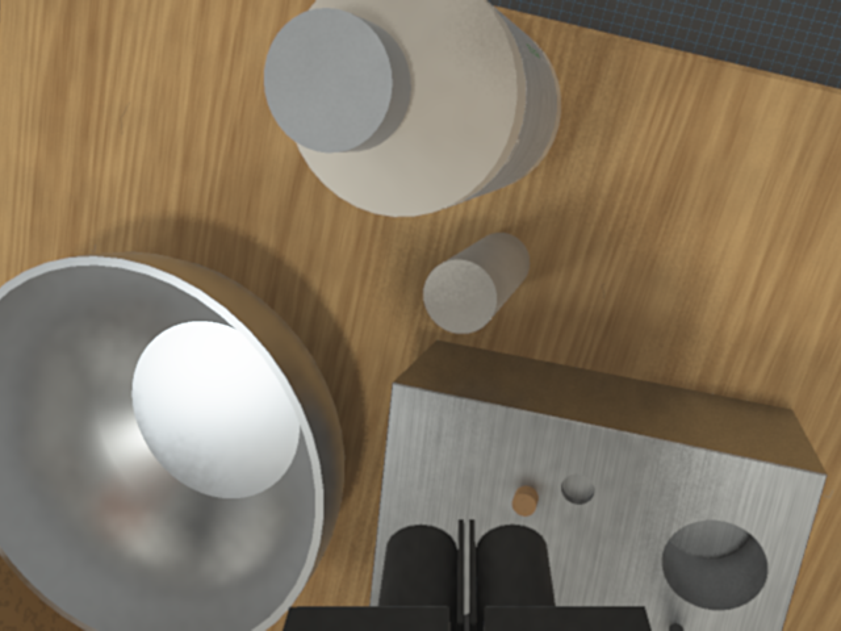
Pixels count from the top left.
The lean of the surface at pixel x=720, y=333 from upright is 90°.
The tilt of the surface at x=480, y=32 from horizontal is 55°.
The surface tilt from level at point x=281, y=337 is 82°.
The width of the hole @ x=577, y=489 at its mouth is 0.012 metres.
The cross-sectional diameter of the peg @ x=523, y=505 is 0.009 metres.
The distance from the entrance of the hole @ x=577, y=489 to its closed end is 0.004 metres.
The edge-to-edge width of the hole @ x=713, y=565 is 0.036 metres.
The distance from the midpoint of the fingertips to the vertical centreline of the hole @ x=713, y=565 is 0.096 metres.
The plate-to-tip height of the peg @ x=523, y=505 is 0.006 metres.
